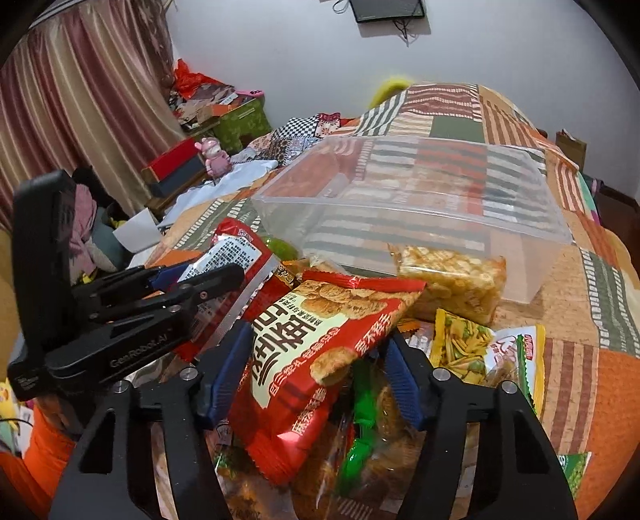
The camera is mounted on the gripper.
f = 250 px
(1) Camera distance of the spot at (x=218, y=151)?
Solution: The range from the camera to the spot at (x=218, y=151) is 975 mm.
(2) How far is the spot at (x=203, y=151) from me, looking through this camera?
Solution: In camera coordinates, the spot at (x=203, y=151) has a depth of 946 mm.
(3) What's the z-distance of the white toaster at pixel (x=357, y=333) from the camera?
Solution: I can't answer that: there isn't a white toaster in the photo.
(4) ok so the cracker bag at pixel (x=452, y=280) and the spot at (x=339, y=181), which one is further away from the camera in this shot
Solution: Of the cracker bag at pixel (x=452, y=280) and the spot at (x=339, y=181), the more distant from the viewpoint is the spot at (x=339, y=181).
